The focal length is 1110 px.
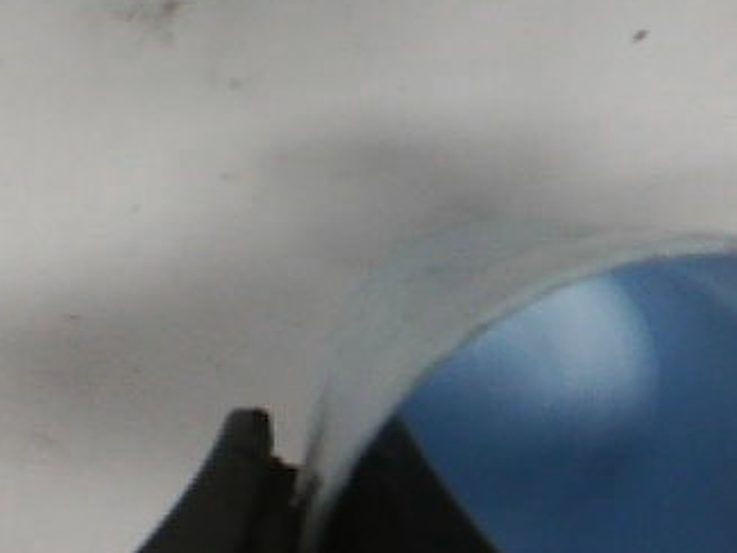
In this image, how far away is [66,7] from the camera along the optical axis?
0.636 feet

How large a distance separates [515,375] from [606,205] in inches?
1.47

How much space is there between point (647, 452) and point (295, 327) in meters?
0.066

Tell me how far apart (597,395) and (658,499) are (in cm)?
2.2

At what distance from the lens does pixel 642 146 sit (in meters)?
0.210

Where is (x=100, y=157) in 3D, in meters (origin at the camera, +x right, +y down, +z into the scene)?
(-0.048, -0.022, 0.199)

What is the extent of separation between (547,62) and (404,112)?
0.028 metres

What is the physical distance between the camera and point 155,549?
92 millimetres

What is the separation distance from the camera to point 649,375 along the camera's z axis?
197 mm

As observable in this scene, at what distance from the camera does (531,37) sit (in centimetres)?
20.4

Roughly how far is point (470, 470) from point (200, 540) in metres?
0.114

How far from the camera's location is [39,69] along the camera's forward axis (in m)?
0.195

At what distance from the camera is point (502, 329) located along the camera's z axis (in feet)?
0.661

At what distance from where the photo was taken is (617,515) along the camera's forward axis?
7.48 inches

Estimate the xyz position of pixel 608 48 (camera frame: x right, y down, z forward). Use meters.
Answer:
(0.044, -0.042, 0.206)

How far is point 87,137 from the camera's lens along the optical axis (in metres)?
0.198

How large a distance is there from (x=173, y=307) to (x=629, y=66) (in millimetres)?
95

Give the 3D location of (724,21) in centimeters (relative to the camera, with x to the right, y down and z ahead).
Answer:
(6.6, -4.7, 20.7)
